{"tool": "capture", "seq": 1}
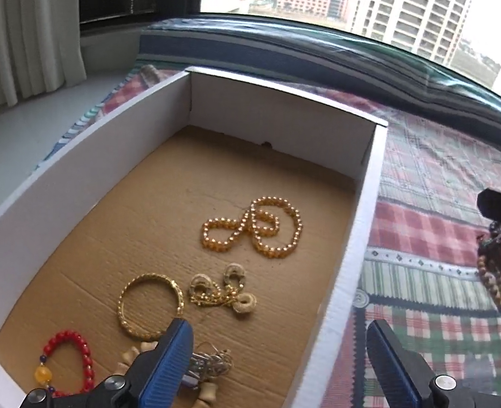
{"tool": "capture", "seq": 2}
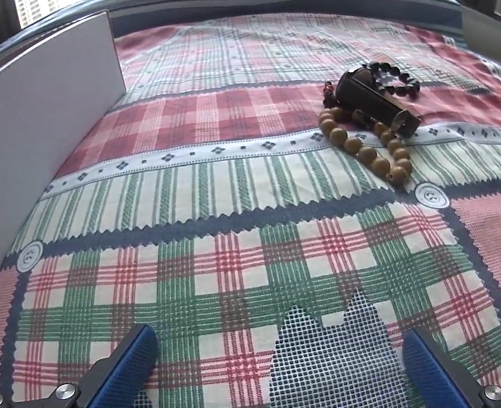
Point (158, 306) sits 4.5 inches from the camera.
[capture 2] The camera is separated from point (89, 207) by 6.3 inches.
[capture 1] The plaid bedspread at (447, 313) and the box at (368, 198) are 7.0 inches apart.
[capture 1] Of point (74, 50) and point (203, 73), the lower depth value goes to point (203, 73).
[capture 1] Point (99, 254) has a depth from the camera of 11.4 inches.
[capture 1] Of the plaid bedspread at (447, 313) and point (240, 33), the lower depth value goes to the plaid bedspread at (447, 313).
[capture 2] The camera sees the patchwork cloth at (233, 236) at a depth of 5.5 inches.
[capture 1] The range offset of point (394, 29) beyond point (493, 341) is 15.3 inches.
